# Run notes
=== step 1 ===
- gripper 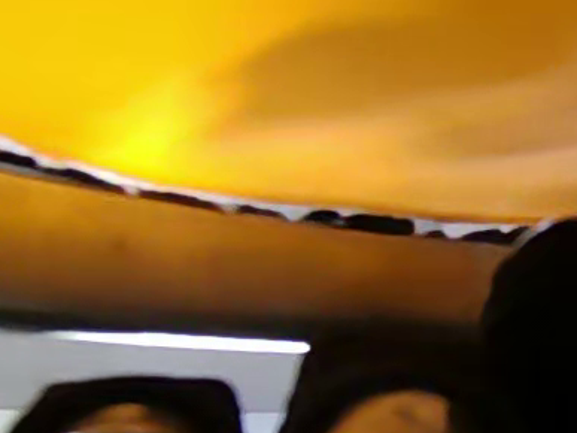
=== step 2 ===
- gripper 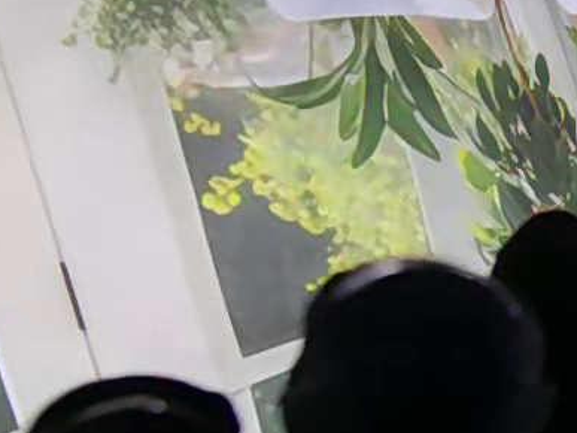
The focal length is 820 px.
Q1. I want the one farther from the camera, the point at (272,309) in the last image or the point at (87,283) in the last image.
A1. the point at (272,309) in the last image

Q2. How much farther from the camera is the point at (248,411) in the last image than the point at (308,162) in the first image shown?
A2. 442 mm

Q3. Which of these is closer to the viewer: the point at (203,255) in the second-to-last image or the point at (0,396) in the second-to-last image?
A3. the point at (203,255) in the second-to-last image

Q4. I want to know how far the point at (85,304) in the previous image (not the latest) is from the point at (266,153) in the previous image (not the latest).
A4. approx. 27 mm

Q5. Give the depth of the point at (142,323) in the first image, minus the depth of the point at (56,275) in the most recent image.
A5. -377 mm

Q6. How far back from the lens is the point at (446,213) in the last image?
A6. approx. 693 mm

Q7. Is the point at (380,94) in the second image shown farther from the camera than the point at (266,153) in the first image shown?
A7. yes

